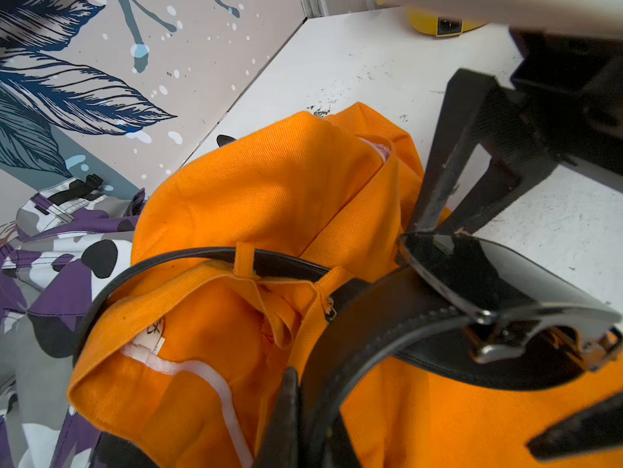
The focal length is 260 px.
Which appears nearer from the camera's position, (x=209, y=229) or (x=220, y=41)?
(x=209, y=229)

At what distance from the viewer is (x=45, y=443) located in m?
0.21

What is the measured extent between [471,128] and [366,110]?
18.2cm

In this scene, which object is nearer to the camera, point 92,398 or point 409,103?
point 92,398

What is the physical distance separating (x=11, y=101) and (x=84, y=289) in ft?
0.95

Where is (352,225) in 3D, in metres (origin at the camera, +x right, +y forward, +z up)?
(0.026, 0.170, 0.005)

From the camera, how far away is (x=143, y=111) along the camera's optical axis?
1.451ft

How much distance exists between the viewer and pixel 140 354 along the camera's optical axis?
18.0 cm

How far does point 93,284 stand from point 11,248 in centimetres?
23.9

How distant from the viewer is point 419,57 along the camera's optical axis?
0.40m

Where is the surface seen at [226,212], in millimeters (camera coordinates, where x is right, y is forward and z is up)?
(-65, 196, 15)

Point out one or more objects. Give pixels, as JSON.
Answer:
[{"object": "black belt", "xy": [375, 315]}, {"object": "buckle", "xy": [497, 279]}]

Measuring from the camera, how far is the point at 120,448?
180 millimetres

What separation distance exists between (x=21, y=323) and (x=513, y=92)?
0.40 meters

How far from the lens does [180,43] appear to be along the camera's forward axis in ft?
1.50

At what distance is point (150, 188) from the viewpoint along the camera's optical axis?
0.48 metres

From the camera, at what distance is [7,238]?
14.11 inches
